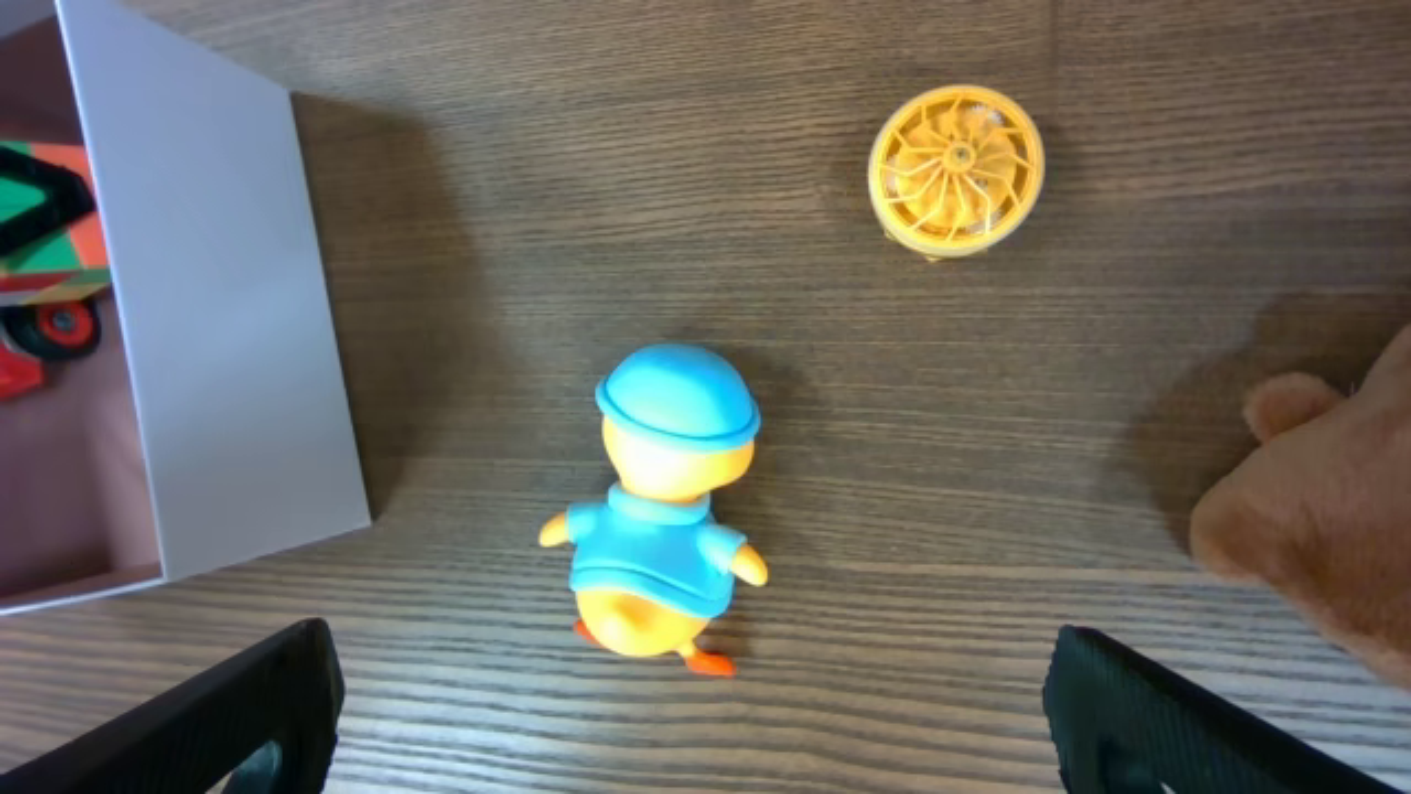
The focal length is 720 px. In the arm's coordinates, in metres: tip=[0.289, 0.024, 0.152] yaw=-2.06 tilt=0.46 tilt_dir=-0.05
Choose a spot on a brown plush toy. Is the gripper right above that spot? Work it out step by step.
Brown plush toy: pixel (1301, 526)
Spot straight below the gripper: (797, 487)
Offset right in the picture ≈ 0.131 m
Offset up in the picture ≈ 0.002 m
Picture right, in the arm's axes = (cos(yaw), sin(yaw)) = (cos(-2.06), sin(-2.06)) = (-0.470, -0.883)
Picture up, in the arm's axes = (-sin(yaw), cos(yaw)) = (0.883, -0.470)
Move = offset right × picture right + offset up × picture up = 0.131 × (-0.470, -0.883) + 0.002 × (0.883, -0.470) = (-0.060, -0.117) m
Target = tip + move = (0.289, 0.024) + (-0.060, -0.117) = (0.229, -0.093) m
Length of the move = √((-0.060)² + (-0.117)²) = 0.131 m
Lined up (within 0.02 m)? 0.131 ≥ 0.02, so no
